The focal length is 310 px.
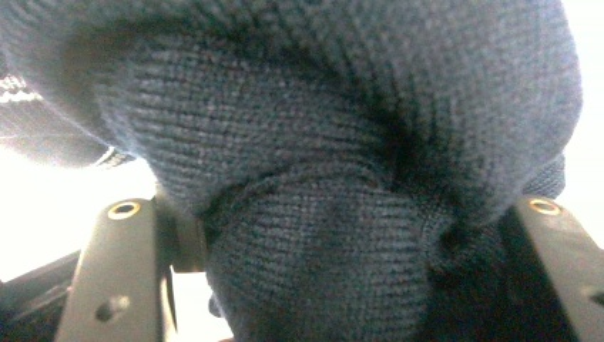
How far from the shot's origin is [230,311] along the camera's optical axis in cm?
7.3

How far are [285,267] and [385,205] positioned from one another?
25 mm

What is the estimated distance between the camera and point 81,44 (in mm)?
60

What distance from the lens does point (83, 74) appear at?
0.215ft

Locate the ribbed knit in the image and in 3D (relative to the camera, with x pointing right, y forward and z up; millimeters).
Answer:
(321, 214), at (4, 65, -9)

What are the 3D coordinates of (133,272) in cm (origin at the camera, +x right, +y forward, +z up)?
(-3.5, 6.3, -2.1)

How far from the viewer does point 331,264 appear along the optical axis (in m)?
0.07

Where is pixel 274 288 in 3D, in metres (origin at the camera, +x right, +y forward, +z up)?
(-0.006, 0.067, -0.025)

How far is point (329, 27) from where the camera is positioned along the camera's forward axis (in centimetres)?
5.1

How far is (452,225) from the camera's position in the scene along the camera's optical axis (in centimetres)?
7.1

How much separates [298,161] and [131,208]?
0.05m

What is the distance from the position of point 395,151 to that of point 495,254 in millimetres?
36

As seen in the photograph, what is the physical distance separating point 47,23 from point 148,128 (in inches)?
1.04

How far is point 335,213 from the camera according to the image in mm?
65

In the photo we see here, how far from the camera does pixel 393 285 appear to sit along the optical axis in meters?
0.07
